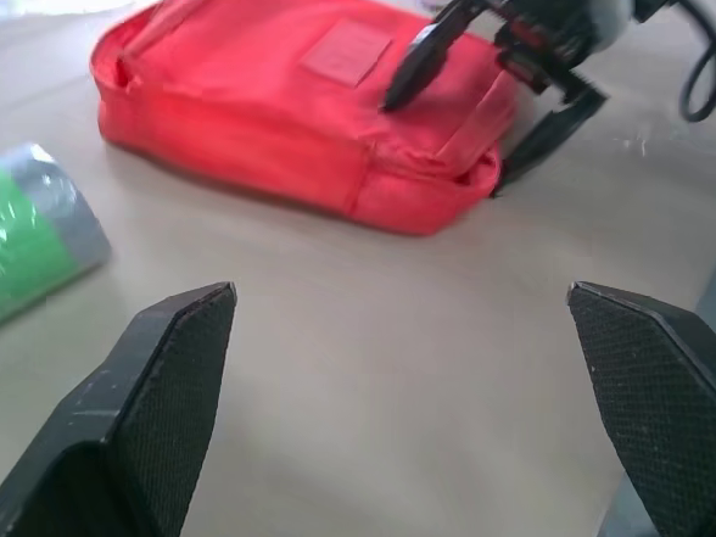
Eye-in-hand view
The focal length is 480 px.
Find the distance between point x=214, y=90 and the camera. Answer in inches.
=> 10.2 inches.
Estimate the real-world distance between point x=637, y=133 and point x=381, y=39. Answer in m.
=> 0.170 meters.
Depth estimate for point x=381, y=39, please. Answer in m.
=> 0.320 meters.
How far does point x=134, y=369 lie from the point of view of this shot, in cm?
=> 6.3 centimeters.
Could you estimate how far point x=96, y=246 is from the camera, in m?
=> 0.204 meters.
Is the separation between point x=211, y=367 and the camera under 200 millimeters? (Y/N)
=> Y.
